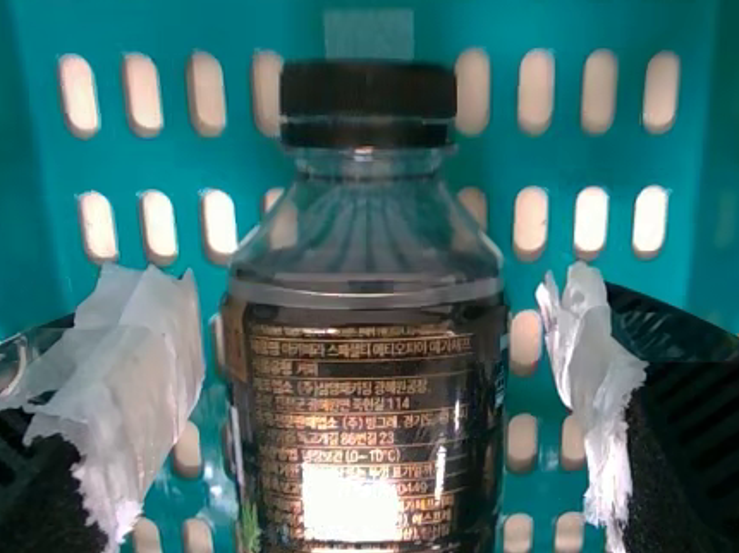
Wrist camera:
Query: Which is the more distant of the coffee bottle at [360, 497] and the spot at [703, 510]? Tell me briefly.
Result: Looks like the coffee bottle at [360, 497].
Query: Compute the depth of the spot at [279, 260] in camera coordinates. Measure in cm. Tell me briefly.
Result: Depth: 14.1 cm.
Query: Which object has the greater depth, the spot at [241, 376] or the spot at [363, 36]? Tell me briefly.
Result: The spot at [363, 36].
